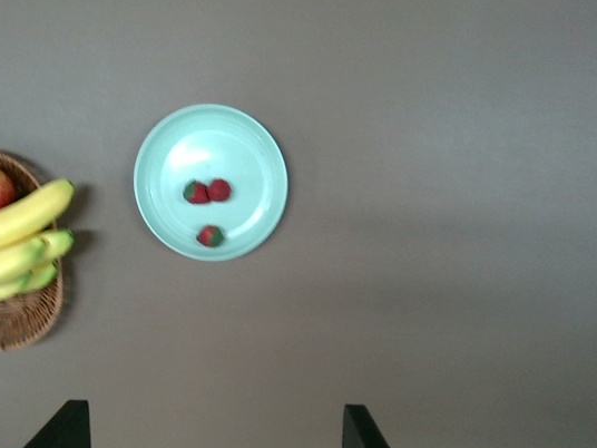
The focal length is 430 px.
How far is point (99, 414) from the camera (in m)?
0.664
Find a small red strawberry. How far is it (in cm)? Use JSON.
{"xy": [209, 237], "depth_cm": 57.7}
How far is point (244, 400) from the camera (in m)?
0.653
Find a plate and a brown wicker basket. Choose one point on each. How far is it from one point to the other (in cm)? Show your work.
Plate: at (202, 143), depth ~ 56.7 cm
Brown wicker basket: at (11, 324), depth ~ 61.8 cm
Difference across the image ~ 37.2 cm
Depth difference = 61.8 - 56.7 = 5.1 cm
Distance = sqrt(difference across the image**2 + depth difference**2) = sqrt(37.2**2 + 5.1**2) = 37.5 cm
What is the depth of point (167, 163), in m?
0.572
